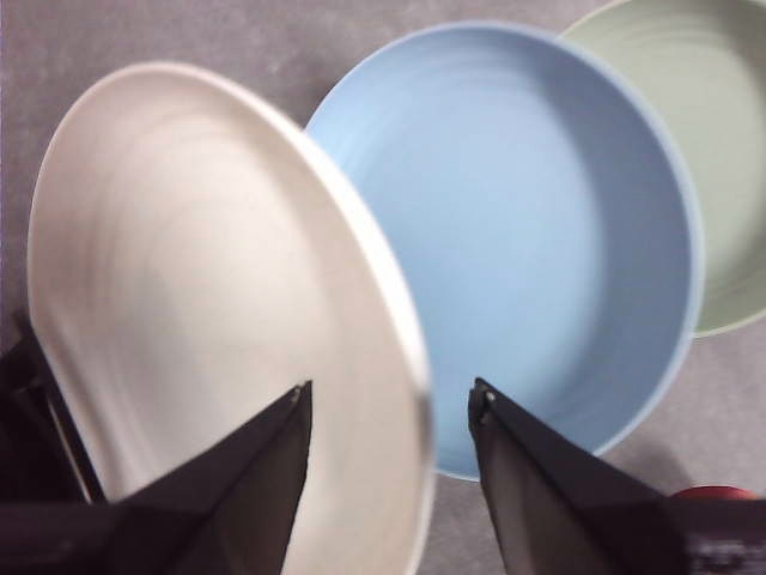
Operator: Robot, how far are your fingertips from the blue plate at [527, 241]? (Unit: centimeters) Return JSON.
Robot: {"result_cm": 13.8}
